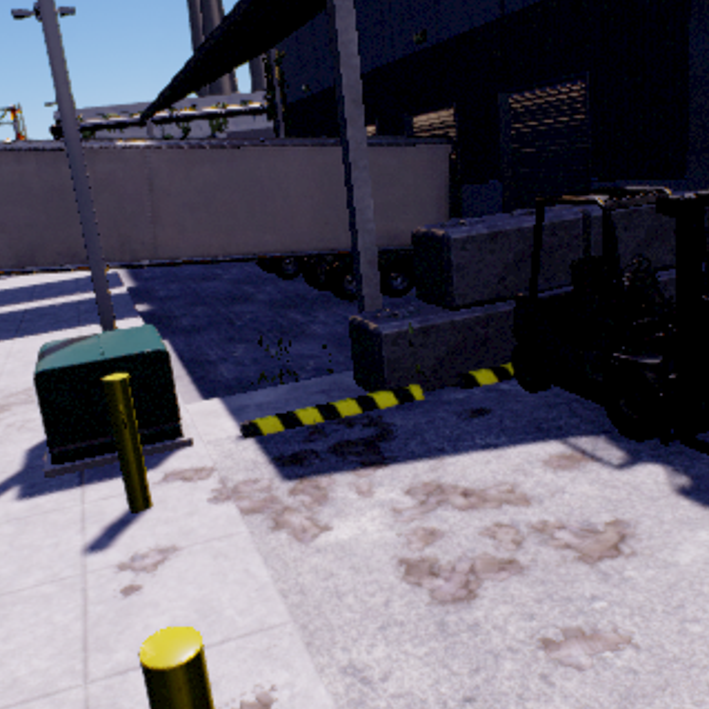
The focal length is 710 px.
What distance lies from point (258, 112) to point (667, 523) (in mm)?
76896

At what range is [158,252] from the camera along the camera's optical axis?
16.2 m

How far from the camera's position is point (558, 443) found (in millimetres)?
6942

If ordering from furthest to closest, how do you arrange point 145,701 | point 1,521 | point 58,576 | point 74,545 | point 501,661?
point 1,521 > point 74,545 > point 58,576 > point 501,661 > point 145,701

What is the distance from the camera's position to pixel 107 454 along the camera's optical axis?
711 cm

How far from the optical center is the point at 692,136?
11299 millimetres

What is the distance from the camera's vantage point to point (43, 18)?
24.5 feet

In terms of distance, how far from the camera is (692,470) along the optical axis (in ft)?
20.3

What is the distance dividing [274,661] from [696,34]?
1091 centimetres

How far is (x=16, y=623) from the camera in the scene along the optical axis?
181 inches

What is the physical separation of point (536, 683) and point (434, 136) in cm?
1593

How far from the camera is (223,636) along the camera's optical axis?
14.1 ft

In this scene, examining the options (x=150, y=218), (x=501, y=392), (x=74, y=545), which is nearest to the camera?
(x=74, y=545)

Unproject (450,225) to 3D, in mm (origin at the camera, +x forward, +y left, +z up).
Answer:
(8996, -1164, 1613)

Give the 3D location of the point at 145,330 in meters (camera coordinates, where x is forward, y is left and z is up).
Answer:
(8.01, 2.42, 0.28)

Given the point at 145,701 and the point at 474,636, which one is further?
the point at 474,636

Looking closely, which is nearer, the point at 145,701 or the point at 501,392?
the point at 145,701

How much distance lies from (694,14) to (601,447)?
7.67 metres

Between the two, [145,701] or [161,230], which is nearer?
[145,701]

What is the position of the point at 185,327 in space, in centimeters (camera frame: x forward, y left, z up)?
(1592, 388, 60)

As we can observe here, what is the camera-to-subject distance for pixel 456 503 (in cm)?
597

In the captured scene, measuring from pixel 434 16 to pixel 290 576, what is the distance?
1655 centimetres

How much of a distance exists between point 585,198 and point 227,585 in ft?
16.1
